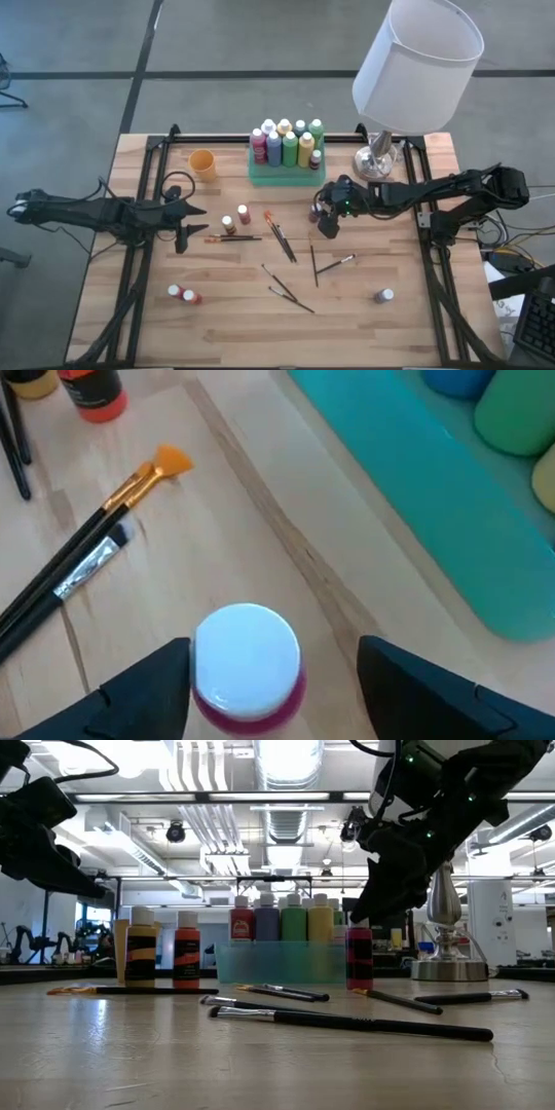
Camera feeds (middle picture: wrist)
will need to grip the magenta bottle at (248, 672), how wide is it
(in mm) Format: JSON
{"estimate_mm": 26}

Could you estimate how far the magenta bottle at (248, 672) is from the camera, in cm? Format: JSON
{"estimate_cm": 9.0}

